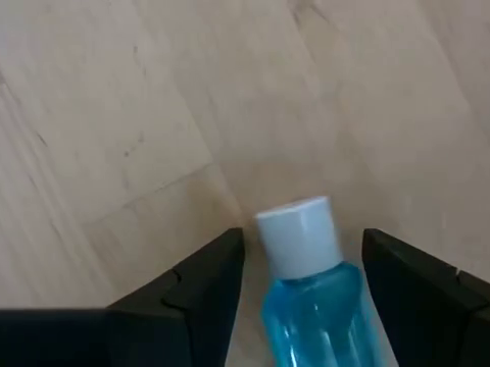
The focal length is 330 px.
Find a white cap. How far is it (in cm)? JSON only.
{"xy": [296, 224], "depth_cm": 9.7}
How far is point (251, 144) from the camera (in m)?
0.105
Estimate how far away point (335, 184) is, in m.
0.109
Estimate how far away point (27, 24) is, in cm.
9.5
